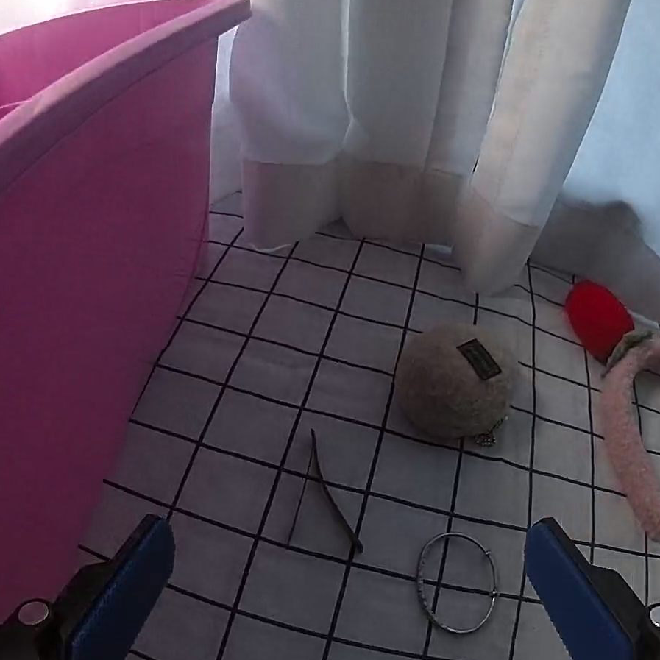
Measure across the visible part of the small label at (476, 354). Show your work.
Real span ≈ 2.4 cm
Edges: (466, 341), (493, 377)
Span in pixels = √((493 - 466)² + (377 - 341)²) = 45 px
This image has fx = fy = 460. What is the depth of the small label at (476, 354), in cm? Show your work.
Distance = focal length · real span / span in pixels = 460 · 2.4 / 45 = 24.5 cm
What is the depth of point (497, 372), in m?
0.23
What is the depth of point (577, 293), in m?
0.31
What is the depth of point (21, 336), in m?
0.11
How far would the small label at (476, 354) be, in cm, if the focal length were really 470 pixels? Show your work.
Distance = focal length · real span / span in pixels = 470 · 2.4 / 45 = 25.1 cm
